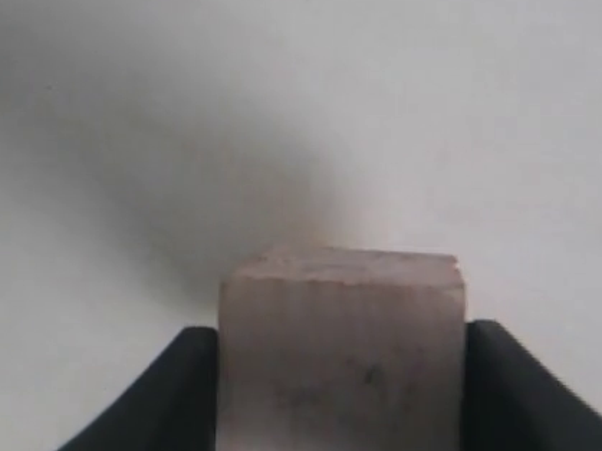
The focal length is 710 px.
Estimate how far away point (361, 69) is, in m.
0.168
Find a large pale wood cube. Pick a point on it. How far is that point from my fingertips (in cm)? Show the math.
Where the fingertips would meet: pixel (340, 380), depth ≈ 12.0 cm
Large pale wood cube: pixel (341, 343), depth ≈ 10.9 cm
Forward = object depth − fingertip depth = 10.9 − 12.0 = -1.1 cm
Right of the fingertips ≈ 0.0 cm
Down from the fingertips ≈ -0.9 cm
Distance = √(forward² + right² + down²) = √((-1.1)² + 0.0² + (-0.9)²) = 1.4 cm
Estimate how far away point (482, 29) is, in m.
0.165
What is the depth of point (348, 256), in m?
0.139
